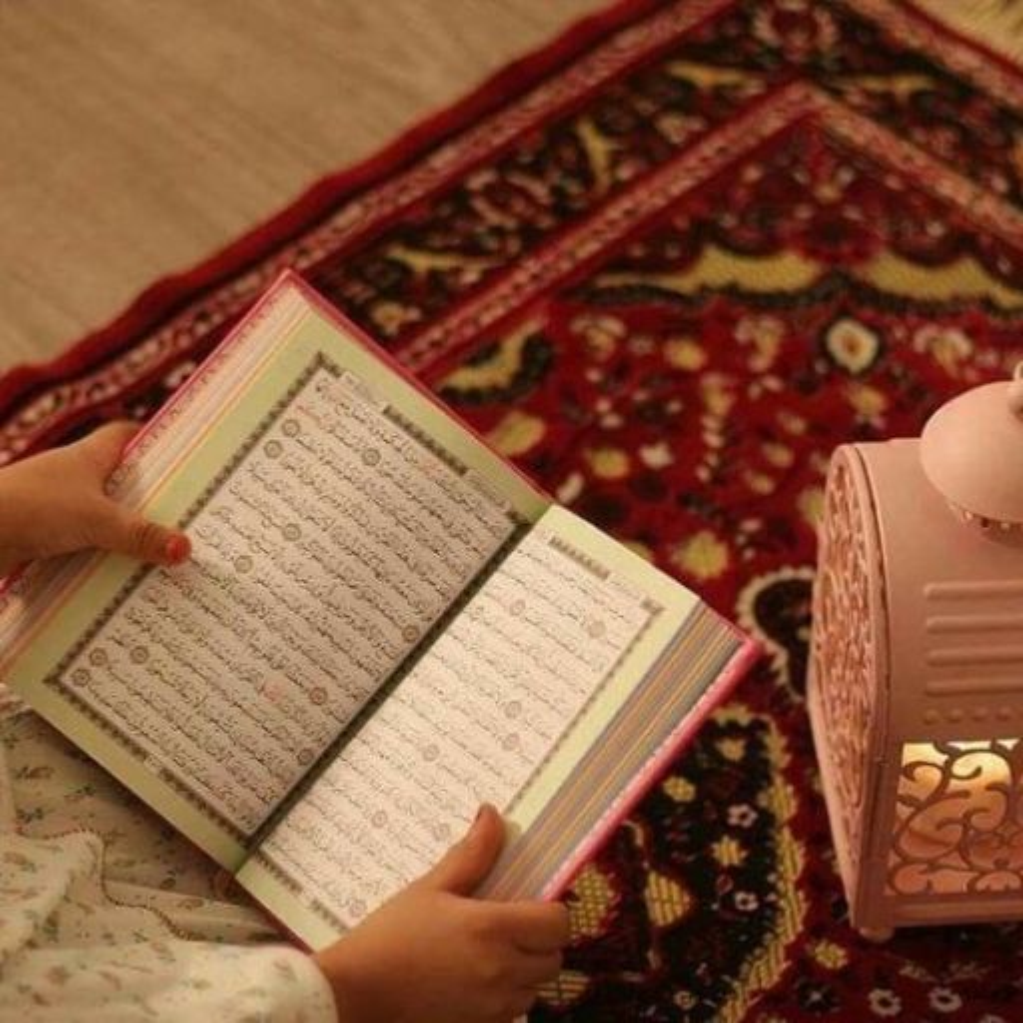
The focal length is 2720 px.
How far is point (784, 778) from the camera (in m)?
1.287
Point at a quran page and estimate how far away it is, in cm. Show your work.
Pixel: (474, 726)
Opposite edges: (278, 914), (638, 562)
Apparent span = √((638 - 278)² + (914 - 562)²) = 503 px
Physical span ≈ 19.5 cm
Depth = focal length · physical span / apparent span = 2720 · 19.5 / 503 = 105.4 cm
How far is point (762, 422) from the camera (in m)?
1.409
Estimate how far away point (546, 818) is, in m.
1.034
